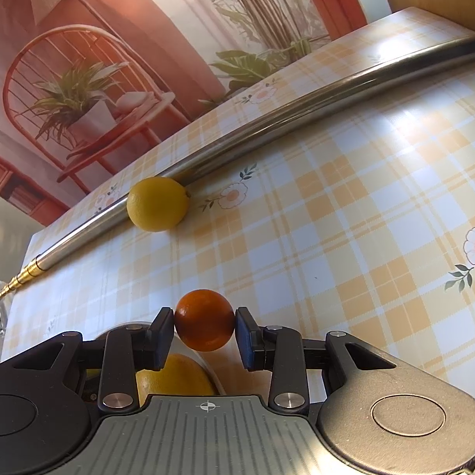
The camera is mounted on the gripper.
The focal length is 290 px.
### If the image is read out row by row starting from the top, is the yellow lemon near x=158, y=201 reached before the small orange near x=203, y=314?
Yes.

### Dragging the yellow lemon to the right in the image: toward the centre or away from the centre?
Toward the centre.

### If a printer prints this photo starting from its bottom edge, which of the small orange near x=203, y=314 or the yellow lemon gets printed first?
The small orange.

